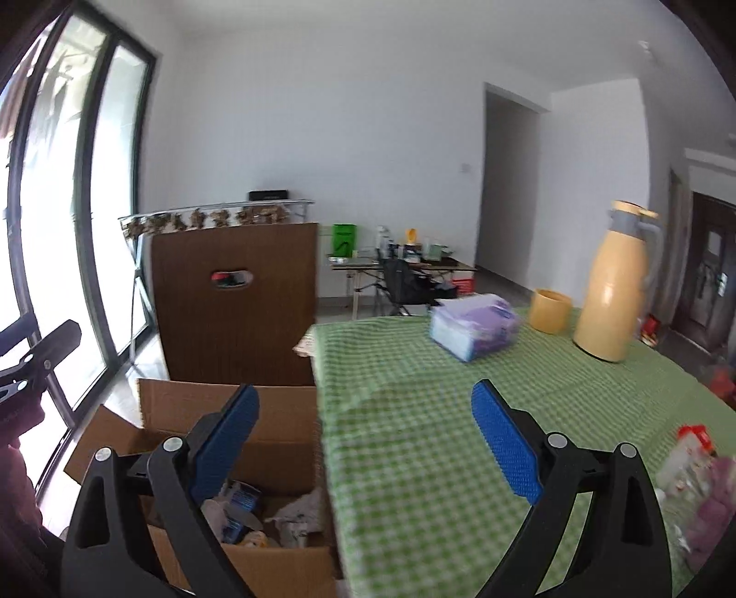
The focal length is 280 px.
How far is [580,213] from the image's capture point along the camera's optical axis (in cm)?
227.5

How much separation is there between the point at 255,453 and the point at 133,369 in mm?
1736

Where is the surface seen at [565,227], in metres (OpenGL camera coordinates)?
(2.238, 0.861, -2.528)

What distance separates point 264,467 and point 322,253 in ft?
7.019

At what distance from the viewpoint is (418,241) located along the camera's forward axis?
2552 mm

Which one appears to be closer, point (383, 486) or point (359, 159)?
point (383, 486)

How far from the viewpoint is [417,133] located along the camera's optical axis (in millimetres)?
2167

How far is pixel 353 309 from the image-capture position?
7.937 feet

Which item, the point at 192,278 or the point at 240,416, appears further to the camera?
the point at 192,278

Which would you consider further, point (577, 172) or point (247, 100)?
point (577, 172)

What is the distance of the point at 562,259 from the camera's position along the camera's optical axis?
8.586 feet

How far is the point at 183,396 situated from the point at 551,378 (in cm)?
54.0

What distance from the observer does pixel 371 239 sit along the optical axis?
2439 mm

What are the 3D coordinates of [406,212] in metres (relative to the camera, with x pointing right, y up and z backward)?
(0.365, 0.818, -2.422)

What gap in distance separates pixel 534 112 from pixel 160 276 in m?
4.089

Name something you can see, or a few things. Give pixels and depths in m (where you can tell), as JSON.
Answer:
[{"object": "tissue pack", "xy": [474, 329], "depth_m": 0.397}, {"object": "yellow cup", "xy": [550, 311], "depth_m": 0.499}, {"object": "yellow thermos jug", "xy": [612, 281]}]

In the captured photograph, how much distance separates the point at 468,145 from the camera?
230.4cm

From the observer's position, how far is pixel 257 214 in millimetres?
1705
